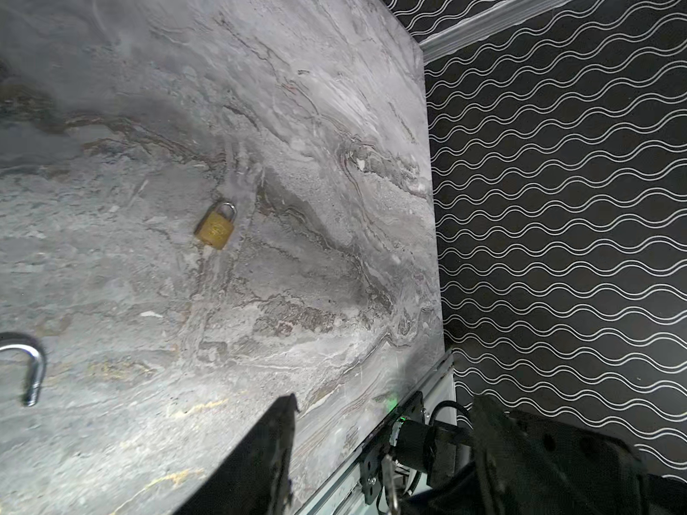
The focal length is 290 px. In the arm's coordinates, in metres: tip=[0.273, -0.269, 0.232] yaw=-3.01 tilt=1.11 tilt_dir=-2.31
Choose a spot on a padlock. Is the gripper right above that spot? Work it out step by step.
Padlock: pixel (214, 231)
Going straight down, the gripper lands at: (125, 342)
Gap right in the image ≈ 0.048 m
Gap up in the image ≈ 0.083 m
Image right, in the arm's axes = (cos(yaw), sin(yaw)) = (cos(-3.01), sin(-3.01)) = (-0.991, -0.131)
Image up, in the arm's axes = (-sin(yaw), cos(yaw)) = (0.131, -0.991)
Move = gap right × image right + gap up × image up = 0.048 × (-0.991, -0.131) + 0.083 × (0.131, -0.991) = (-0.037, -0.089) m
New position = tip + move = (0.273, -0.269) + (-0.037, -0.089) = (0.236, -0.358) m
Length of the move = √((-0.037)² + (-0.089)²) = 0.096 m
Lined up (within 0.02 m)? 0.096 ≥ 0.02, so no
